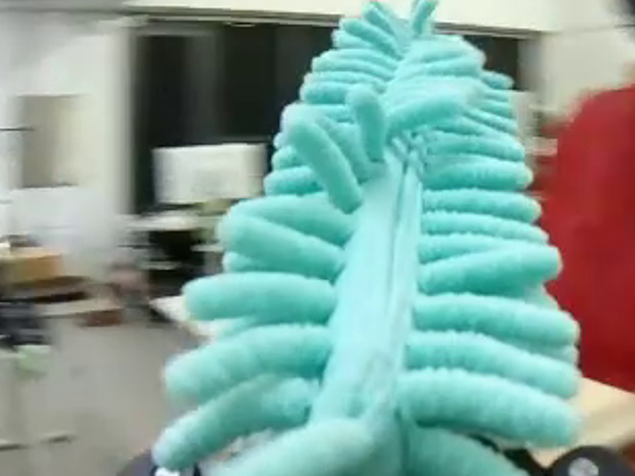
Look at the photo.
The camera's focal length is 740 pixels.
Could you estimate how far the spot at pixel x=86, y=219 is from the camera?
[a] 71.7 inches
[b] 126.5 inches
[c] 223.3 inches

[c] 223.3 inches

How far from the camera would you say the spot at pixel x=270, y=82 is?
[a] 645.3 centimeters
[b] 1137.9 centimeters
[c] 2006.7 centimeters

[a] 645.3 centimeters

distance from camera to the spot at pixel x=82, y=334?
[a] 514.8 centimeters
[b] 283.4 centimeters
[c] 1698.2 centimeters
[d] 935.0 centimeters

[a] 514.8 centimeters

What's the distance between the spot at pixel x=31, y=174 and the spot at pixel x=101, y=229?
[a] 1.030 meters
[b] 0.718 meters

[b] 0.718 meters

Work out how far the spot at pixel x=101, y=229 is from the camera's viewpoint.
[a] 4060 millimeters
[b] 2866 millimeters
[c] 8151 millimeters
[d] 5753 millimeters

[d] 5753 millimeters

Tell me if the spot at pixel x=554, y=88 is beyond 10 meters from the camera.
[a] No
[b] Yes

[a] No

